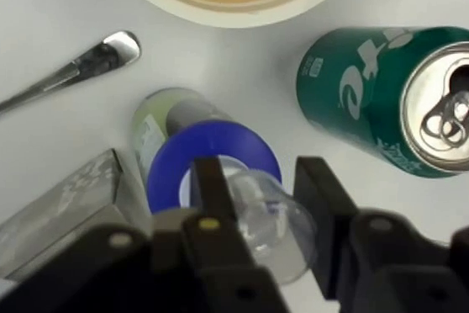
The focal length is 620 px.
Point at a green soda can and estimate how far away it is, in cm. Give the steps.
Position in the image: (414, 92)
Opposite edges: (410, 30), (412, 173)
Size in pixels = sqrt((412 - 410)^2 + (173 - 30)^2) = 143 px
True size: about 6.1 cm
Distance from the camera = focal length * true size / size in pixels = 620 * 6.1 / 143 = 26.4 cm
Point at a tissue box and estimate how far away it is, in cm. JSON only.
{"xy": [97, 198], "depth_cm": 26.2}
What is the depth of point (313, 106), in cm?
33.8
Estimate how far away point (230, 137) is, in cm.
23.0
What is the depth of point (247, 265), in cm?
11.1
